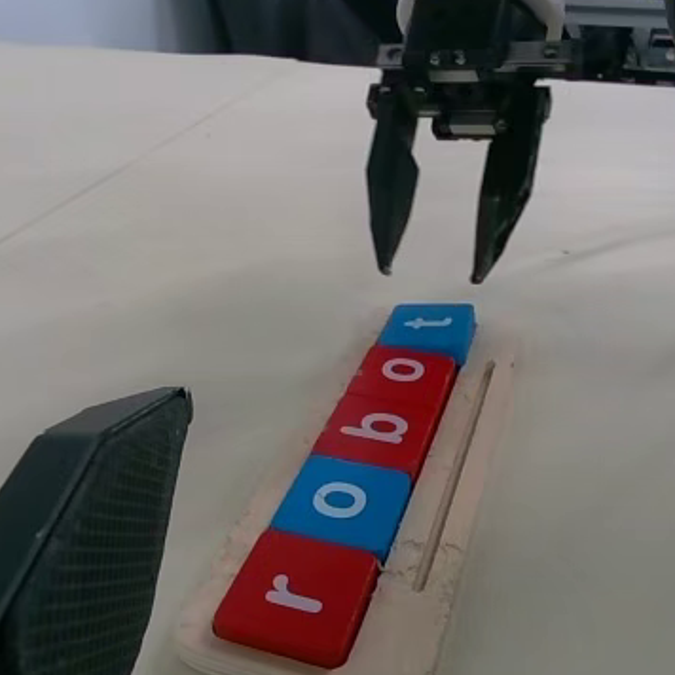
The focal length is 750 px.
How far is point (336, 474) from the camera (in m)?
0.214
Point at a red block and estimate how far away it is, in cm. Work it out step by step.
Pixel: (298, 596)
Endpoints: (236, 579), (362, 614)
Apparent size = sqrt((362 - 236)**2 + (614 - 579)**2) = 131 px
Actual size ~ 3.2 cm
Depth = focal length * actual size / apparent size = 750 * 3.2 / 131 = 18.3 cm
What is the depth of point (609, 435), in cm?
24.6
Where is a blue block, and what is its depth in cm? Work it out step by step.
Pixel: (340, 501)
Endpoints: (290, 486), (401, 519)
Apparent size = sqrt((401 - 290)**2 + (519 - 486)**2) = 116 px
Actual size ~ 3.3 cm
Depth = focal length * actual size / apparent size = 750 * 3.3 / 116 = 21.3 cm
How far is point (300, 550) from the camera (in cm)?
19.1
